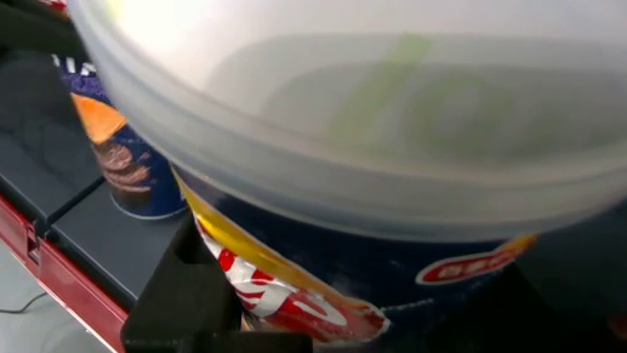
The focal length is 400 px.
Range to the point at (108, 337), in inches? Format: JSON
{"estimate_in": 9.8}

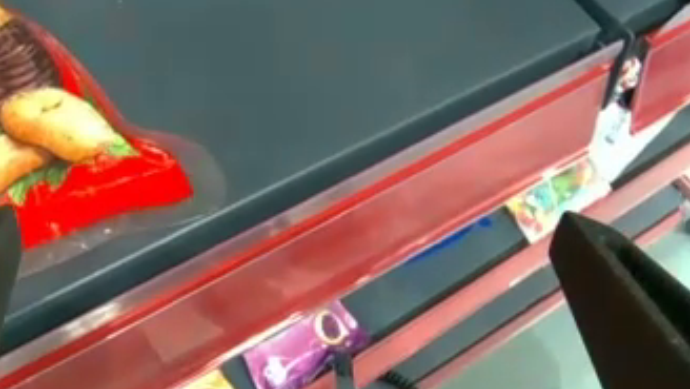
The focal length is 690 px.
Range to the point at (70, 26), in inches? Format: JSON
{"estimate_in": 8.6}

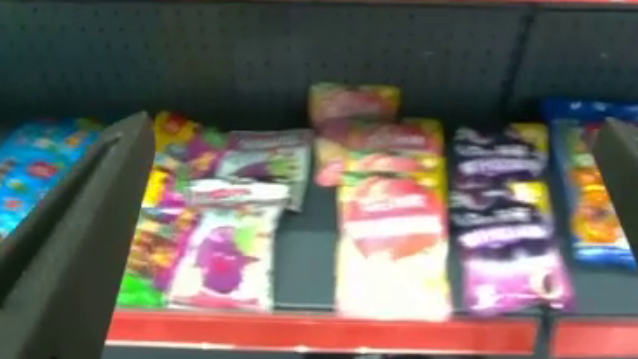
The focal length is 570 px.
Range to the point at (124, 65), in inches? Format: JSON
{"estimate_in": 28.1}

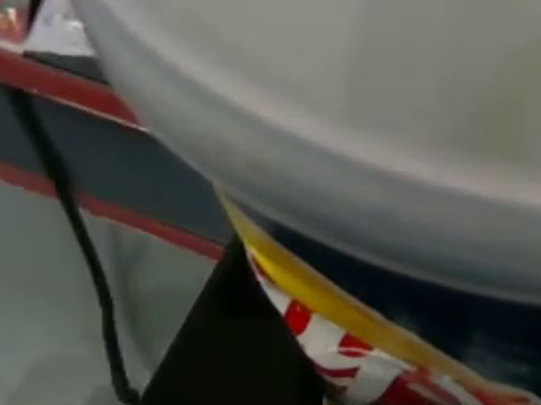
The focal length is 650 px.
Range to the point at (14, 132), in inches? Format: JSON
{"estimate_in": 48.5}

